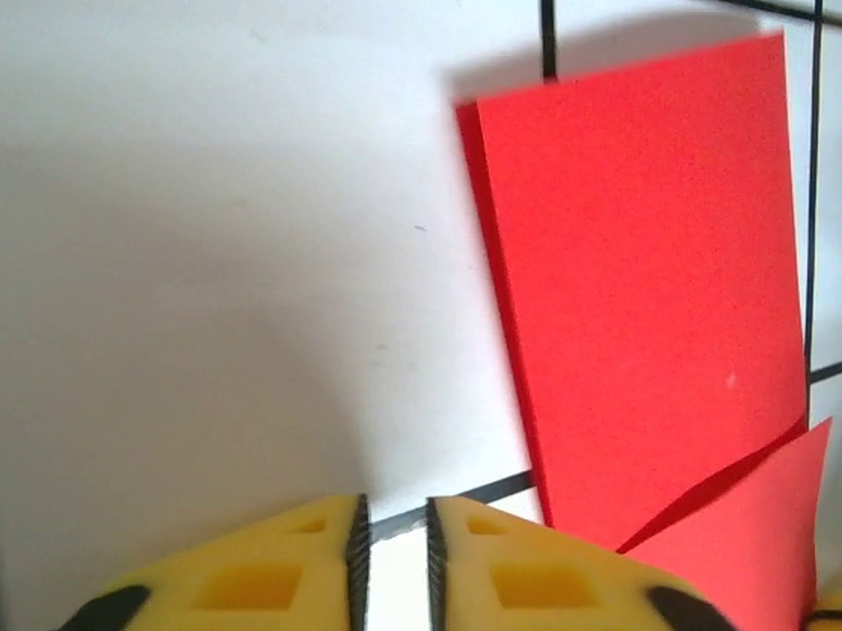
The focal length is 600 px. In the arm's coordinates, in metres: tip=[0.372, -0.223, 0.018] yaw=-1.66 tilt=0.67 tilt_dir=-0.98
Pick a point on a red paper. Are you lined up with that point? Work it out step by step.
Red paper: at (631, 187)
Where the gripper would land if lowered vertically: (371, 504)
Error right in the image ≈ 0.061 m
Error up in the image ≈ 0.057 m
Image right, in the arm's axes = (cos(yaw), sin(yaw)) = (cos(-1.66), sin(-1.66)) = (-0.089, -0.996)
Image up, in the arm's axes = (-sin(yaw), cos(yaw)) = (0.996, -0.089)
Move = error right × image right + error up × image up = 0.061 × (-0.089, -0.996) + 0.057 × (0.996, -0.089) = (0.051, -0.066) m
Goal = tip + move = (0.372, -0.223) + (0.051, -0.066) = (0.423, -0.289) m
Length of the move = √(0.051² + (-0.066)²) = 0.083 m
Lined up (within 0.02 m)? 0.083 ≥ 0.02, so no
